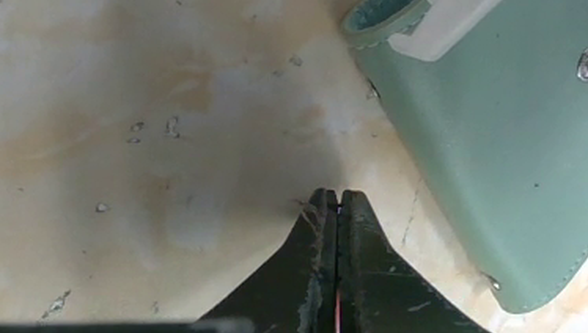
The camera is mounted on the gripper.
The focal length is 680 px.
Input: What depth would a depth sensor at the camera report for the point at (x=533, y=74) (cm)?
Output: About 15.3 centimeters
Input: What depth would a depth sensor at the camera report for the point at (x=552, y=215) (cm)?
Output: About 17.4 centimeters
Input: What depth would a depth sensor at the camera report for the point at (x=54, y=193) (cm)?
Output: About 12.1 centimeters
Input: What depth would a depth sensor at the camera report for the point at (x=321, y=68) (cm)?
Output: About 14.1 centimeters
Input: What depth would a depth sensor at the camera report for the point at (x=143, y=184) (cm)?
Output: About 12.9 centimeters
